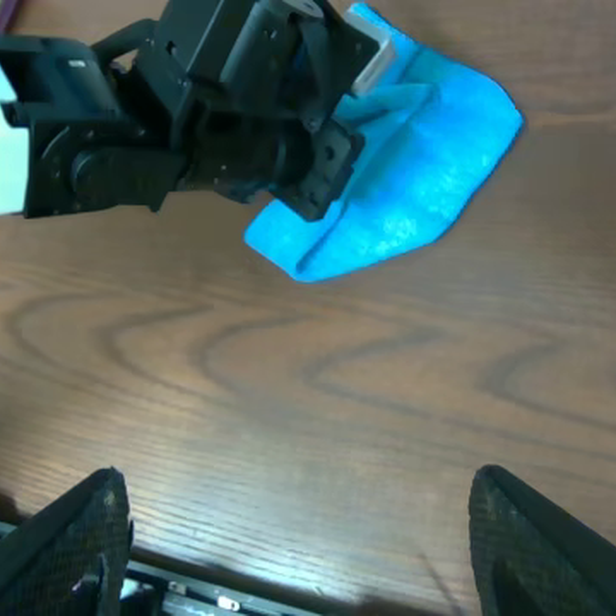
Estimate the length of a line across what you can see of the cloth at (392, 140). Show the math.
Real size ≈ 23.1 cm
Edges: (309, 281), (443, 56)
Size in the image = sqrt((443 - 309)^2 + (281 - 56)^2) = 262 px
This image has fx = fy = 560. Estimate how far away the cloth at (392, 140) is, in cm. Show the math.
Distance from the camera = focal length * real size / size in the image = 560 * 23.1 / 262 = 49.4 cm
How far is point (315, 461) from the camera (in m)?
0.421
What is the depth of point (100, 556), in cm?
8.3
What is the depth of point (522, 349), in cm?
40.2
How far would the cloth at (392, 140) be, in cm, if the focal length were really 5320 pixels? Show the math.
Distance from the camera = focal length * real size / size in the image = 5320 * 23.1 / 262 = 469.1 cm
